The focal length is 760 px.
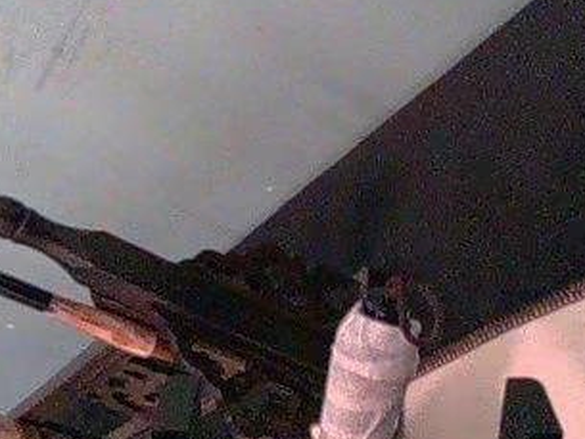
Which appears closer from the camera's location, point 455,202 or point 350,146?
point 455,202

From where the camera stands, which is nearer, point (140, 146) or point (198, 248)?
point (140, 146)

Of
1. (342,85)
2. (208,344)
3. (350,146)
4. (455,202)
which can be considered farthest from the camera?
(350,146)

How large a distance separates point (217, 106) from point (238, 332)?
0.18m

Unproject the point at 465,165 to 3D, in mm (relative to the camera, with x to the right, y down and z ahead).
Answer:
(76, -24, 330)

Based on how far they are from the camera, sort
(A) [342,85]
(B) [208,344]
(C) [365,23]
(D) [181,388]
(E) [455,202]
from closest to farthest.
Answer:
(D) [181,388] < (B) [208,344] < (E) [455,202] < (C) [365,23] < (A) [342,85]

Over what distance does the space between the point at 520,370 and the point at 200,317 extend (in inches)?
4.23

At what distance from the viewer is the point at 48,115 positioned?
1.420 feet

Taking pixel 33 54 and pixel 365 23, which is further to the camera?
pixel 33 54

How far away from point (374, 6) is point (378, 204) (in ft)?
0.32

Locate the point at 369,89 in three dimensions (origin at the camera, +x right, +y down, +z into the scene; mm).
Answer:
(41, -69, 396)

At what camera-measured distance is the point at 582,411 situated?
0.739ft

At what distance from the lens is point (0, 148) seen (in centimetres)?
45.9

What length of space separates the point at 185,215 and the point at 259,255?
0.710 feet

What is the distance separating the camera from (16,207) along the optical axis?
9.14 inches

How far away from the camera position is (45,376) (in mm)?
710

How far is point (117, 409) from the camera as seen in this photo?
33.7 centimetres

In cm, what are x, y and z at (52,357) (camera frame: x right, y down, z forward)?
(-20.9, 11.9, 67.6)

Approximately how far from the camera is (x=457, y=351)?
0.923 feet

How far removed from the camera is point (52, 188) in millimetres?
487

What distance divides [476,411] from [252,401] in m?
0.08

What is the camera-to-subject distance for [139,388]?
31.8 centimetres

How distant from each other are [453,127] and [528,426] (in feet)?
0.71
